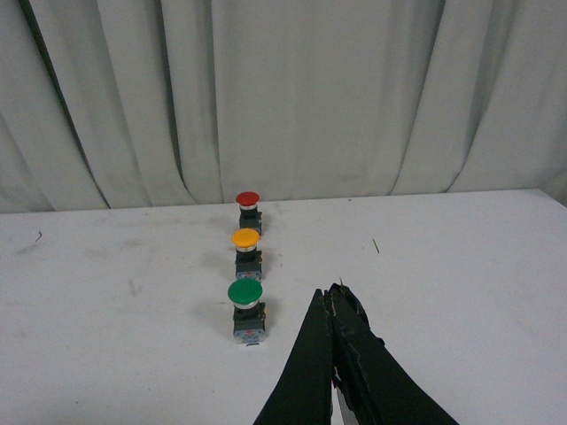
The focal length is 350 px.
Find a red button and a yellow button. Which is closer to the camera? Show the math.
Red button: pixel (246, 198), depth ≈ 57.0 cm
Yellow button: pixel (244, 238), depth ≈ 47.7 cm
Comparison: 47.7 < 57.0
Closer: yellow button
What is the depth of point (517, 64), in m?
0.550
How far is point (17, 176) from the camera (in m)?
0.647
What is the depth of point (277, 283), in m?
0.508
